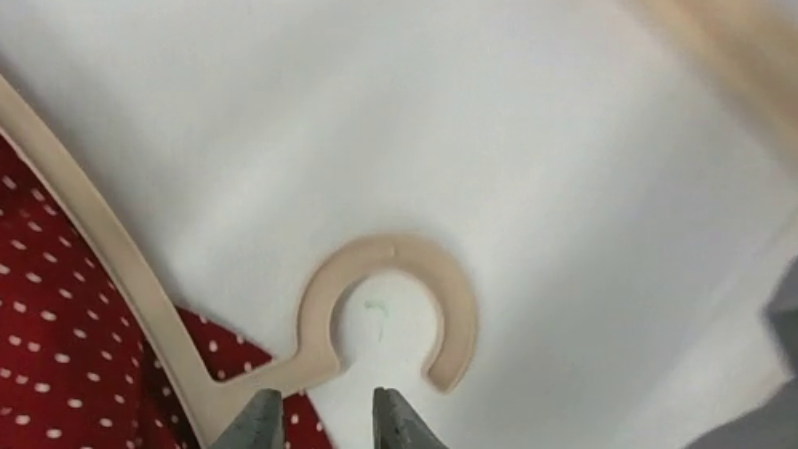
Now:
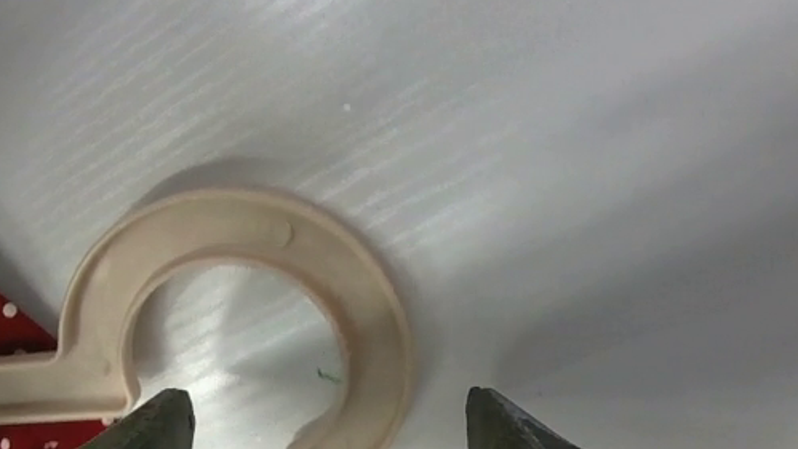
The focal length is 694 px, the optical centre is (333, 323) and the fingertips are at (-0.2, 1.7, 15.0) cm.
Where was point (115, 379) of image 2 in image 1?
[326, 357]
